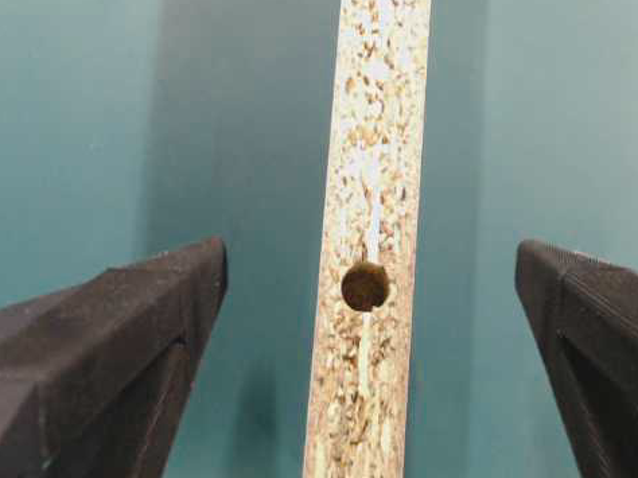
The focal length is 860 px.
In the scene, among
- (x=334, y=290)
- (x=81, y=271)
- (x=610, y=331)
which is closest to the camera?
(x=610, y=331)

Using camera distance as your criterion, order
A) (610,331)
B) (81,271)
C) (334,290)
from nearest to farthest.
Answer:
(610,331) → (334,290) → (81,271)

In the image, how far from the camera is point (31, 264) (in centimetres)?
18.2

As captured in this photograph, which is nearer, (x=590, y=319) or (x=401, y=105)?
(x=590, y=319)

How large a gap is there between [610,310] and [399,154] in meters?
0.048

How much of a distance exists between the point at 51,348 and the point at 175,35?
0.381 ft

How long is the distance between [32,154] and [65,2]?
35mm

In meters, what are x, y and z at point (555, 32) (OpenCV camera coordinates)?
(0.054, -0.047, 0.192)

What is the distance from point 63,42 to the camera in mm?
190

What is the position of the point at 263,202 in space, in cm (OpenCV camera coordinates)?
(-1.2, -0.8, 18.5)

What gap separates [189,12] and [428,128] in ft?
0.195

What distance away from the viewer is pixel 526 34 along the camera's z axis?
0.630ft

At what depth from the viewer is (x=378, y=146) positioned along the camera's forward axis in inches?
5.60

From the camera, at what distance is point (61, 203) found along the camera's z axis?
184mm

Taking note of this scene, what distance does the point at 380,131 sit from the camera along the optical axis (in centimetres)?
14.3

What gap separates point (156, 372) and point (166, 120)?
0.077 metres

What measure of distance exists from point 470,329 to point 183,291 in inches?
3.00

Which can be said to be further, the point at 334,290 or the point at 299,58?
the point at 299,58

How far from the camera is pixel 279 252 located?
0.183m

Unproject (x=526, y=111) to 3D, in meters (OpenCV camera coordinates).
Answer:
(0.046, -0.029, 0.189)

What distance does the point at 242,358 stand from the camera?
0.180 meters

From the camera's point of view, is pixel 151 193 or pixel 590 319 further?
pixel 151 193

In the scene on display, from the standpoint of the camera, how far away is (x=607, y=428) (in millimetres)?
122
